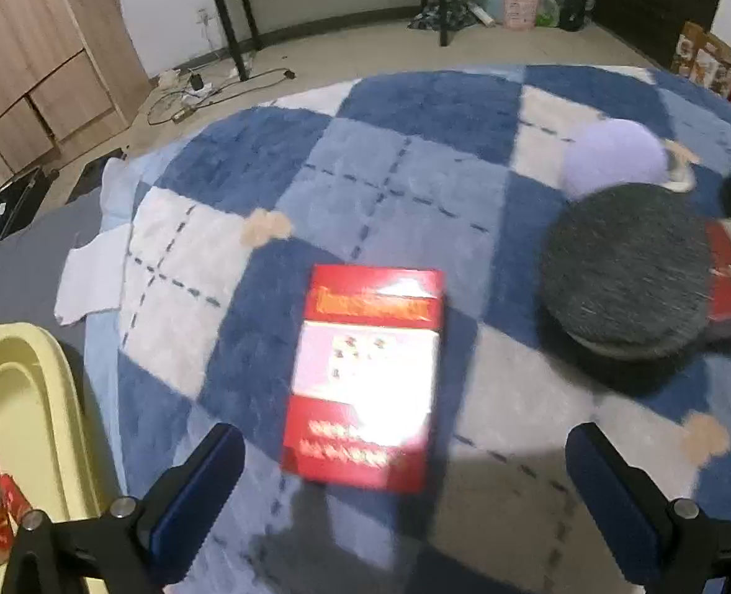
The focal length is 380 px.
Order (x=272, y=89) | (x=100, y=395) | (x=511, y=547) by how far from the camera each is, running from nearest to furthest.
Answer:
1. (x=511, y=547)
2. (x=100, y=395)
3. (x=272, y=89)

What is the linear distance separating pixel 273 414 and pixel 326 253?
79mm

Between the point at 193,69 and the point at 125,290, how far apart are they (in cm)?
171.8

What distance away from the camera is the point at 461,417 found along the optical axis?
14.1cm

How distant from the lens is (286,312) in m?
0.173

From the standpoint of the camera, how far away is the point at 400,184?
0.646 feet

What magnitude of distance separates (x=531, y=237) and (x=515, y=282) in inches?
1.10

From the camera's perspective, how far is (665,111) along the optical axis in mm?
202

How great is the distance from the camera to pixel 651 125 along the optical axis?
0.197 meters

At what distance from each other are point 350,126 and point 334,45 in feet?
4.637

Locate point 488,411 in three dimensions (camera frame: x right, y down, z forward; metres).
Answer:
(0.048, 0.045, 0.140)

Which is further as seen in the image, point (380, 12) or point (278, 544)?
point (380, 12)

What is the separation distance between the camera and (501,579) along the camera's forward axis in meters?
0.109

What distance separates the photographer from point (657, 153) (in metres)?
0.133

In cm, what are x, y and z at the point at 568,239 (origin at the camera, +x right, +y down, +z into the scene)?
(6.8, -2.0, 11.5)

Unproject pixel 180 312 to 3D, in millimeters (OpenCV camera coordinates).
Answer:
(-97, 7, 183)

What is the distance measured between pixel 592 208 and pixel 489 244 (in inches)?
2.50

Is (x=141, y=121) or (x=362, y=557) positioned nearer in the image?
(x=362, y=557)

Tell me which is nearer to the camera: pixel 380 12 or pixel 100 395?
pixel 100 395

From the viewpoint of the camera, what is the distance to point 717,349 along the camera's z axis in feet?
0.414

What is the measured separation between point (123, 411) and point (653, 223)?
0.796 ft

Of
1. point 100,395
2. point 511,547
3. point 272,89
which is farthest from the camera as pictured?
point 272,89

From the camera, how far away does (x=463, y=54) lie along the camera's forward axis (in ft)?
3.820
